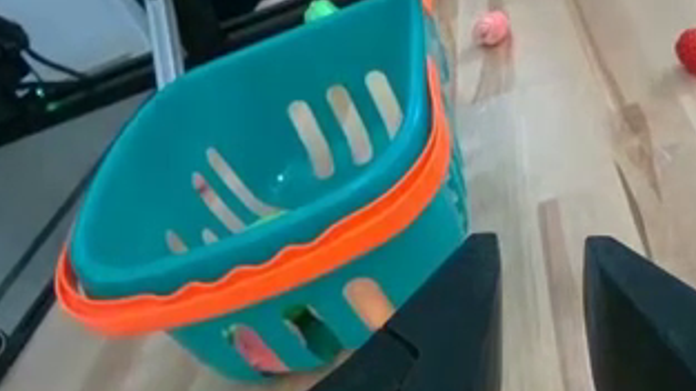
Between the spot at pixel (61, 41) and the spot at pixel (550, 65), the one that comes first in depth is the spot at pixel (550, 65).
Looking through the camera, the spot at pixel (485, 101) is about 0.473 m away.
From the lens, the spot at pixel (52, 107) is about 0.885 m away.
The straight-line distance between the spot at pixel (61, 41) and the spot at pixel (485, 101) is 3.701 m.
